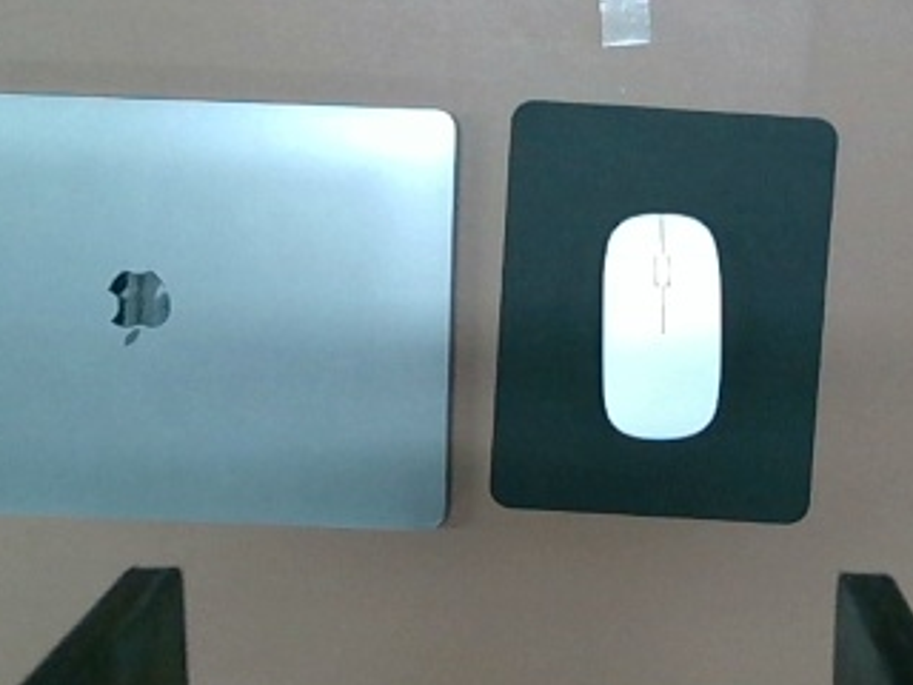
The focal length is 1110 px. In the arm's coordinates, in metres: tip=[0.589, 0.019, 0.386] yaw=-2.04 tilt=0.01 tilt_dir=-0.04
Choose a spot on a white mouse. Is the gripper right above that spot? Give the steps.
White mouse: pixel (660, 346)
Spot straight below the gripper: (567, 247)
Gap right in the picture ≈ 0.045 m
Gap up in the picture ≈ -0.050 m
Picture right, in the arm's axes = (cos(yaw), sin(yaw)) = (cos(-2.04), sin(-2.04)) = (-0.452, -0.892)
Picture up, in the arm's axes = (-sin(yaw), cos(yaw)) = (0.892, -0.452)
Move = gap right · picture right + gap up · picture up = 0.045 · (-0.452, -0.892) + (-0.050) · (0.892, -0.452) = (-0.065, -0.018) m
New position = tip + move = (0.589, 0.019) + (-0.065, -0.018) = (0.524, 0.001) m
Distance to move = √((-0.065)² + (-0.018)²) = 0.067 m
Lined up (within 0.02 m)? 0.067 ≥ 0.02, so no
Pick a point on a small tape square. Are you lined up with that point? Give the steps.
Small tape square: pixel (620, 4)
Spot straight below the gripper: (567, 247)
Gap right in the picture ≈ 0.028 m
Gap up in the picture ≈ 0.119 m
Picture right, in the arm's axes = (cos(yaw), sin(yaw)) = (cos(-2.04), sin(-2.04)) = (-0.452, -0.892)
Picture up, in the arm's axes = (-sin(yaw), cos(yaw)) = (0.892, -0.452)
Move = gap right · picture right + gap up · picture up = 0.028 · (-0.452, -0.892) + 0.119 · (0.892, -0.452) = (0.093, -0.079) m
New position = tip + move = (0.589, 0.019) + (0.093, -0.079) = (0.682, -0.060) m
Distance to move = √(0.093² + (-0.079)²) = 0.122 m
Lined up (within 0.02 m)? 0.122 ≥ 0.02, so no
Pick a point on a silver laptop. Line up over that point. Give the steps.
Silver laptop: pixel (126, 309)
Spot straight below the gripper: (567, 247)
Gap right in the picture ≈ -0.215 m
Gap up in the picture ≈ -0.025 m
Picture right, in the arm's axes = (cos(yaw), sin(yaw)) = (cos(-2.04), sin(-2.04)) = (-0.452, -0.892)
Picture up, in the arm's axes = (-sin(yaw), cos(yaw)) = (0.892, -0.452)
Move = gap right · picture right + gap up · picture up = -0.215 · (-0.452, -0.892) + (-0.025) · (0.892, -0.452) = (0.075, 0.203) m
New position = tip + move = (0.589, 0.019) + (0.075, 0.203) = (0.664, 0.222) m
Distance to move = √(0.075² + 0.203²) = 0.216 m
Lined up before moving (within 0.02 m)? 0.216 ≥ 0.02, so no
